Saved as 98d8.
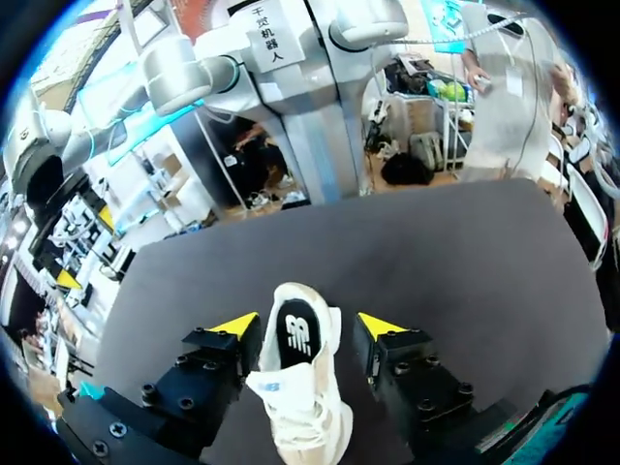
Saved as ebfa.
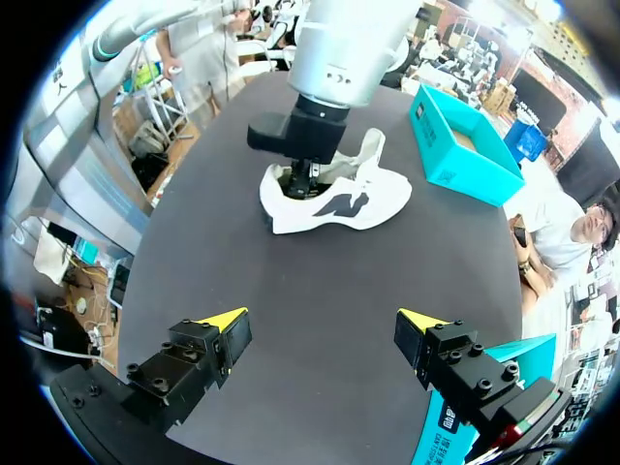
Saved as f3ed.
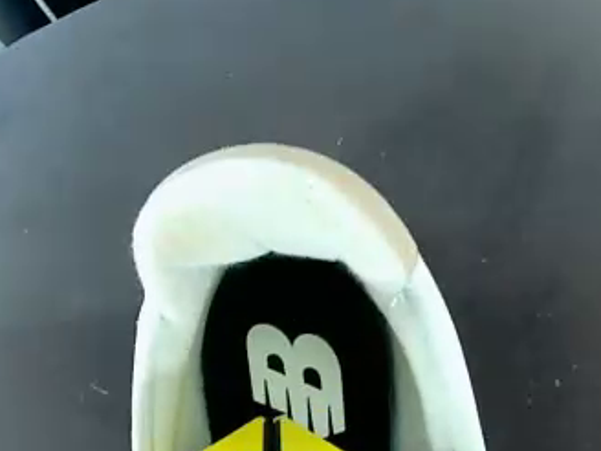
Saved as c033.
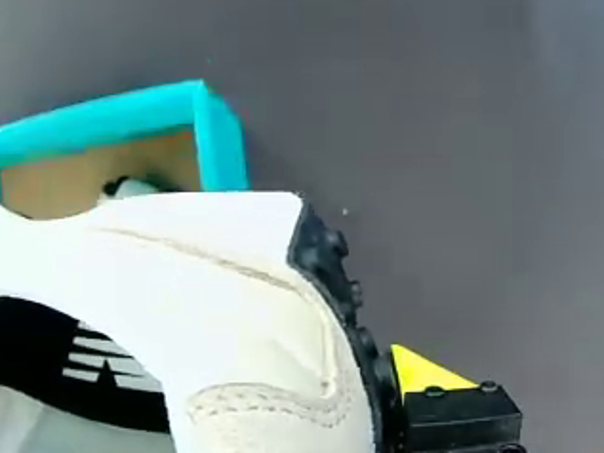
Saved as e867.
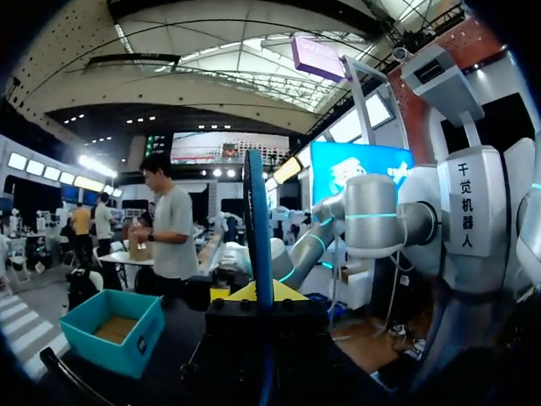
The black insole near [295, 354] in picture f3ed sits 118 millimetres from the camera.
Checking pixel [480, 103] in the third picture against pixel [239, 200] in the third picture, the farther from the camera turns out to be pixel [480, 103] in the third picture.
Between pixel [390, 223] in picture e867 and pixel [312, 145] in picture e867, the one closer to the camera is pixel [390, 223] in picture e867.
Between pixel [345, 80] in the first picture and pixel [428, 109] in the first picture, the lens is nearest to pixel [345, 80] in the first picture.
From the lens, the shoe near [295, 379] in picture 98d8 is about 144 millimetres away.
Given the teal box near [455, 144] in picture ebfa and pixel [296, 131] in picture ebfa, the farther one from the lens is the teal box near [455, 144] in picture ebfa.
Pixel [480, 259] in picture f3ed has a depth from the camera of 170 millimetres.
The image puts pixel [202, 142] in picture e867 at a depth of 6481 millimetres.
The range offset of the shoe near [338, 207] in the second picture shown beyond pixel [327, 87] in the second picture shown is 176 millimetres.
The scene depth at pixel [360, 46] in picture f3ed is 227 millimetres.
